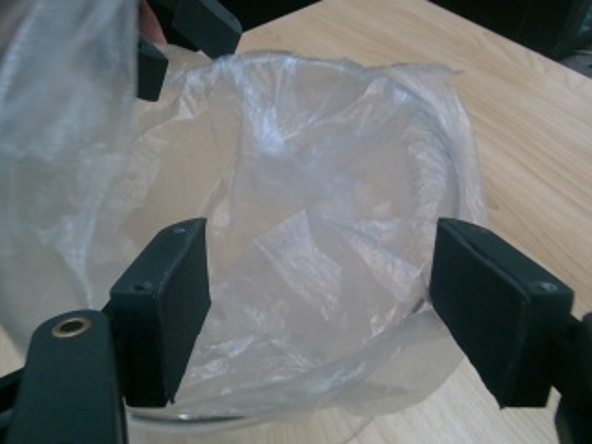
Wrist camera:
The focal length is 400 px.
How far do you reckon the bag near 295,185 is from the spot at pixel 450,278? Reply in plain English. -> About 4.1 in apart.
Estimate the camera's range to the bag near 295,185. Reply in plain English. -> That's 7.4 in.
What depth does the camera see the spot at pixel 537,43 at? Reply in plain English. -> The camera is 50.1 in from the spot at pixel 537,43.
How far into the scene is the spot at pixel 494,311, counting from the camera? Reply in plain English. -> About 3.1 in.
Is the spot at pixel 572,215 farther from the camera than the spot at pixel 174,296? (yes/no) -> yes
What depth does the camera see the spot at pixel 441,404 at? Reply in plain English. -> It's about 9.3 in away.
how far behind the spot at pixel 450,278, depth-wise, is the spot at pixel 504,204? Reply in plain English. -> That's about 8.7 in.
